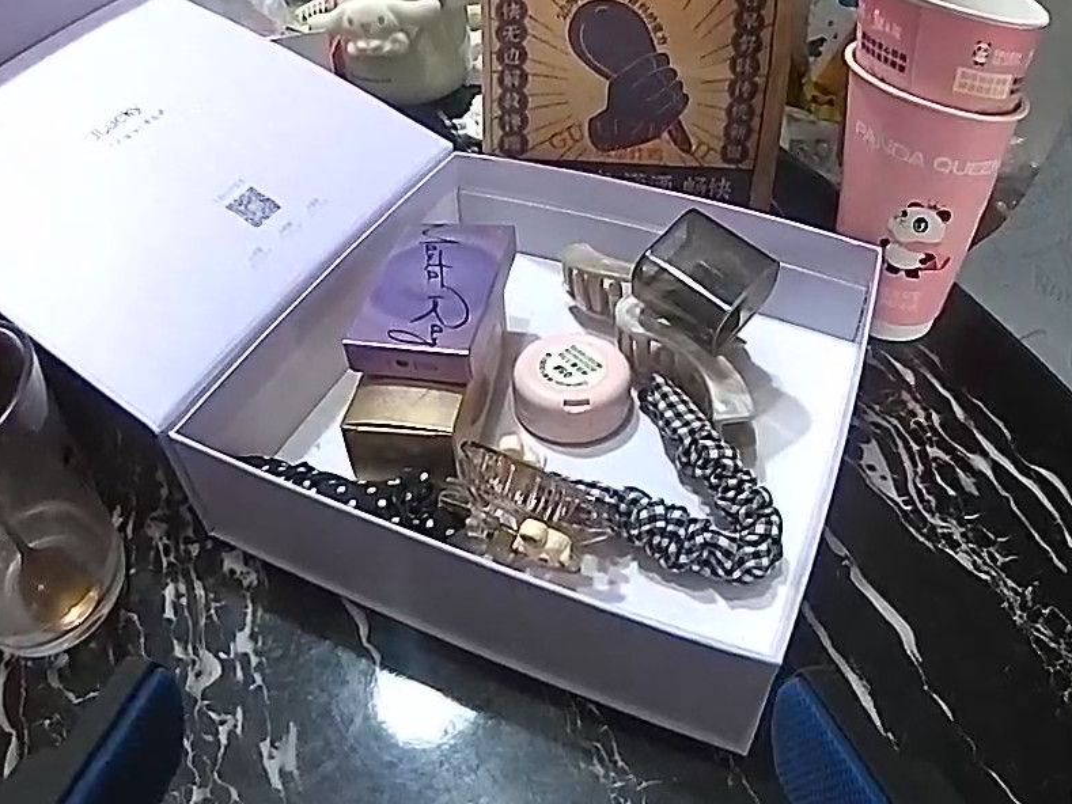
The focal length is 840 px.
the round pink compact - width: 4.8 centimeters
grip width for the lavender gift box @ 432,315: 5.2 centimeters
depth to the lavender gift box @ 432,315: 31.9 centimeters
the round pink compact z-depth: 33.4 centimeters
